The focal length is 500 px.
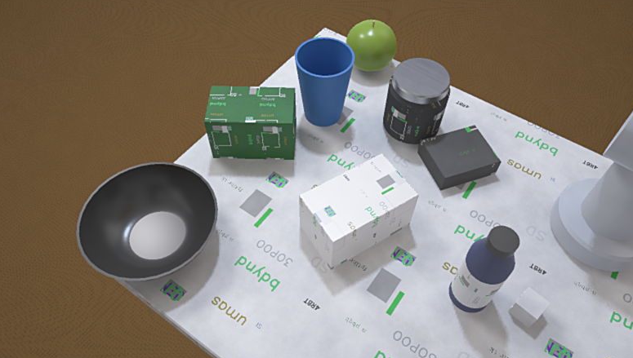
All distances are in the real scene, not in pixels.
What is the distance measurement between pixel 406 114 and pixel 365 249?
194 millimetres

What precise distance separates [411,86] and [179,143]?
4.165 ft

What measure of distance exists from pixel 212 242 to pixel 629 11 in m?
2.378

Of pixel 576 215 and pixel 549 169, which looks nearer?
pixel 576 215

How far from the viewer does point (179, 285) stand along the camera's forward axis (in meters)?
0.606

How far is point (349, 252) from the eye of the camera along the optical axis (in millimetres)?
611

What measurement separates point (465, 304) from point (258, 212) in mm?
282

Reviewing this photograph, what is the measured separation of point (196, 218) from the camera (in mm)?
649

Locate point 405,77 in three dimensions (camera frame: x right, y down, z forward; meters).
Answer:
(0.120, -0.137, 0.678)

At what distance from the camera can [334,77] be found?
663 millimetres

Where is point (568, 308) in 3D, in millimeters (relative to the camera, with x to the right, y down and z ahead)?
(297, 154, 595)

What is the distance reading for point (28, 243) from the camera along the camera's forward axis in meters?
1.545

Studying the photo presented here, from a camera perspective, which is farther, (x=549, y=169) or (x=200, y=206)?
(x=549, y=169)

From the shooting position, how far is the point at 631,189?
0.544m

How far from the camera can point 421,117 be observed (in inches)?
26.90

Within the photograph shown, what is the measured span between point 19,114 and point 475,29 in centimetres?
185.4

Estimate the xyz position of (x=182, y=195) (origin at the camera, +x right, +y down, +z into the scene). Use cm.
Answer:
(-17.7, 2.2, 66.3)

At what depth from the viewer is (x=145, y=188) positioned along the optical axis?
663 mm

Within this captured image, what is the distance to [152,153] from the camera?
1.753m

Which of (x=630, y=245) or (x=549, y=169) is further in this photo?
(x=549, y=169)

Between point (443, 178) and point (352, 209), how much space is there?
0.156m
